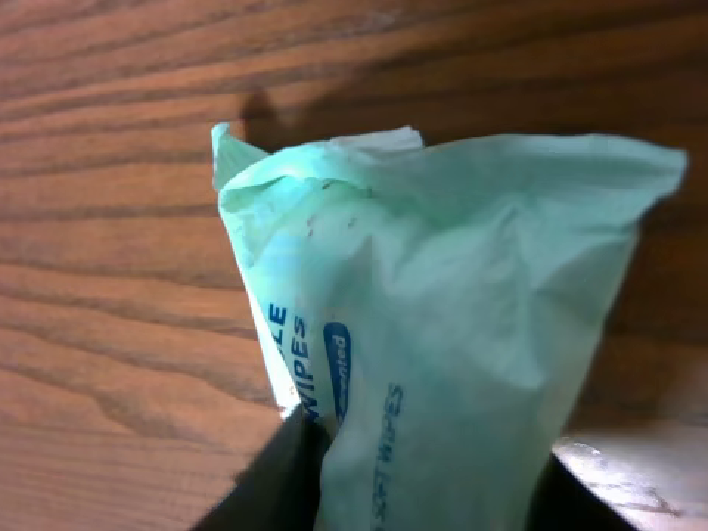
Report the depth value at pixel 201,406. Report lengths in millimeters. The camera is 126mm from pixel 201,406.
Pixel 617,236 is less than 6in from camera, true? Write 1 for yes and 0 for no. 1
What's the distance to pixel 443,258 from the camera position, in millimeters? 75mm.
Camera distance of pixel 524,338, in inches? It's about 2.9in away.
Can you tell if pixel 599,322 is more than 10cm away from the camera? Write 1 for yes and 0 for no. 0
